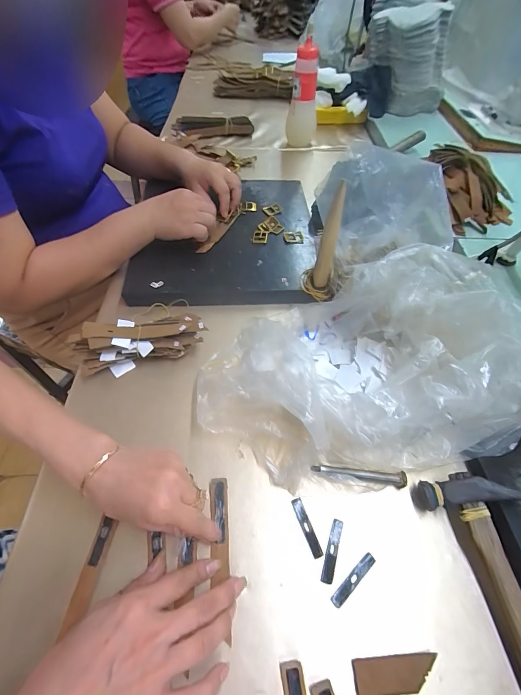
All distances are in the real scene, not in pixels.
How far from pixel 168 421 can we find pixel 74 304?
0.316 m

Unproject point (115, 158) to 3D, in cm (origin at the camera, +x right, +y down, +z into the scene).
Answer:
(-28.2, -36.8, 61.3)

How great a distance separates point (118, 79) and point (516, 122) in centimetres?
124.4

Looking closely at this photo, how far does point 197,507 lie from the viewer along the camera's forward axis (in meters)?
0.276

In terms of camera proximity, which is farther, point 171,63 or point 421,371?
point 171,63

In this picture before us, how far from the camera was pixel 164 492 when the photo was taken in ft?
0.825

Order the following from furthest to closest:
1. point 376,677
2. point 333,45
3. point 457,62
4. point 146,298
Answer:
point 333,45, point 457,62, point 146,298, point 376,677

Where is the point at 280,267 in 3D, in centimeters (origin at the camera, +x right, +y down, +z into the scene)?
(3.0, -12.2, 47.9)

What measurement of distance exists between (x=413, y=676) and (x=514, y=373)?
0.280m

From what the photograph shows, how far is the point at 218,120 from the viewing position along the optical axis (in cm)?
72.8

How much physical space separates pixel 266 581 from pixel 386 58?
1.005m

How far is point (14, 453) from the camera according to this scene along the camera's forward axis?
3.252ft

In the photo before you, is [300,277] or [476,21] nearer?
[300,277]

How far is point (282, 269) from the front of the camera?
0.476 m

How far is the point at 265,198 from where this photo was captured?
0.576 m

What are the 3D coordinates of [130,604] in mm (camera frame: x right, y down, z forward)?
(-93, 184, 225)

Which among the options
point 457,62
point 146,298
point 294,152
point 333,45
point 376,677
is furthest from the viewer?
point 333,45

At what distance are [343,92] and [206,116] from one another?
0.327 meters

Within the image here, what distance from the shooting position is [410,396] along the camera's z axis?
0.314 meters

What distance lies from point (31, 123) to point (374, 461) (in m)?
0.564

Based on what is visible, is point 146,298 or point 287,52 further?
point 287,52

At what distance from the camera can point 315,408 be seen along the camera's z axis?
306 millimetres

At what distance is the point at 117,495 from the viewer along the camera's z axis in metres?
0.260
